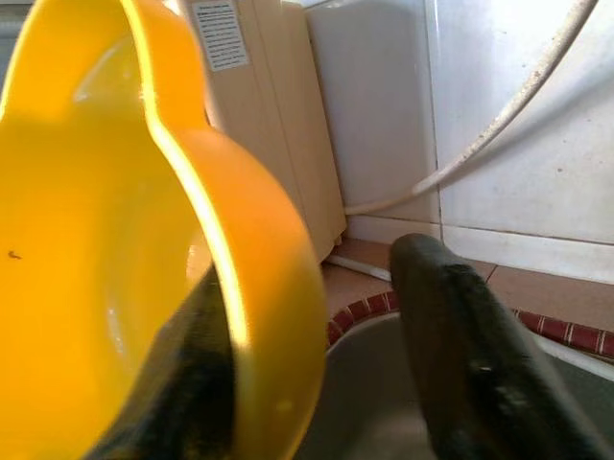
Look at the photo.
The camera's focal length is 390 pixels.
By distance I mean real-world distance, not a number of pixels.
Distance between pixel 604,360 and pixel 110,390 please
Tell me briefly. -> As the crow flies, pixel 604,360 to pixel 110,390 is 32.1 centimeters.
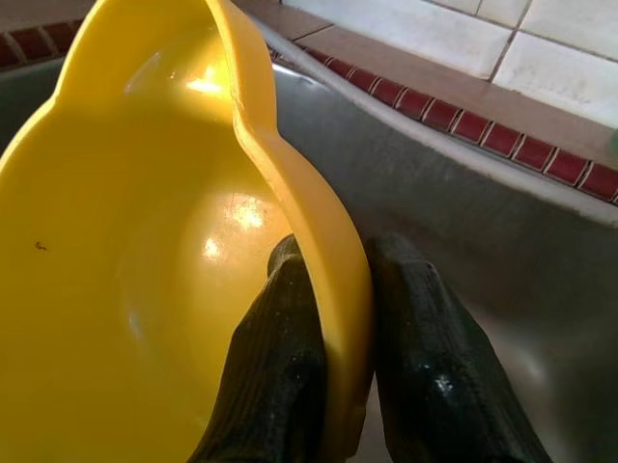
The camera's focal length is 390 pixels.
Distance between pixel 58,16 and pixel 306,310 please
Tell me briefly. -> As the crow flies, pixel 58,16 to pixel 306,310 is 30.0 centimeters.
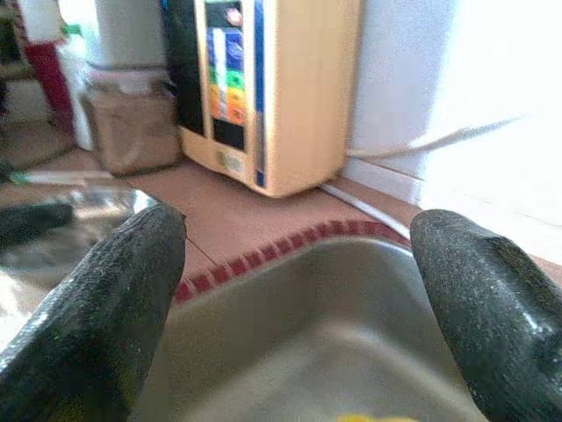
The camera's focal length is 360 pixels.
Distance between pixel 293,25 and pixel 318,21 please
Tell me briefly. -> As the crow flies, pixel 293,25 to pixel 318,21 is 3.6 centimeters.
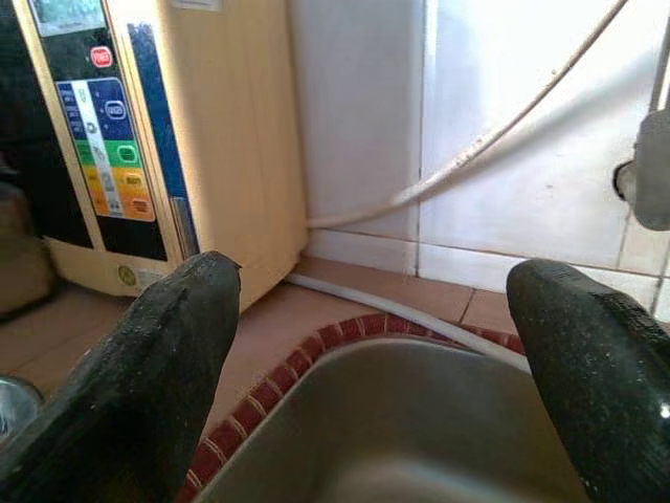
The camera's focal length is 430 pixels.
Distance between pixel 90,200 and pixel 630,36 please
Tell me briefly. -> As the crow flies, pixel 90,200 to pixel 630,36 is 41.1 centimeters.
